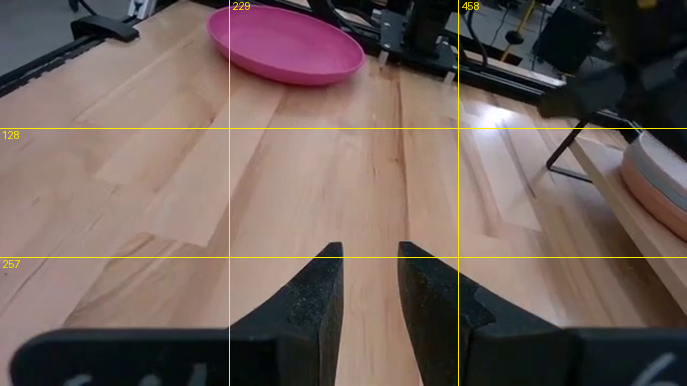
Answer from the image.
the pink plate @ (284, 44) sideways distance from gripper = 8.7 centimetres left.
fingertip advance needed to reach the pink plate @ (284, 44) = 40.8 centimetres.
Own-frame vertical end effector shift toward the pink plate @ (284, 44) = Up.
